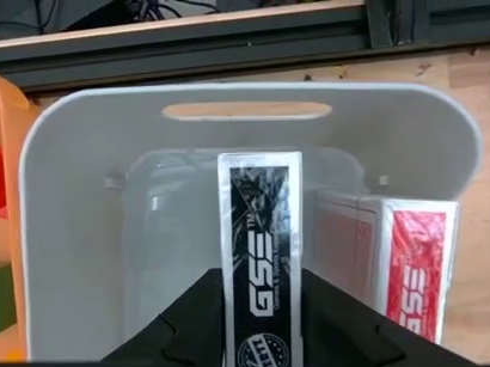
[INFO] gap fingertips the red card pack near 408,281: 4.0 centimeters
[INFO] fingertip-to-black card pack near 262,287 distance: 2.1 centimeters
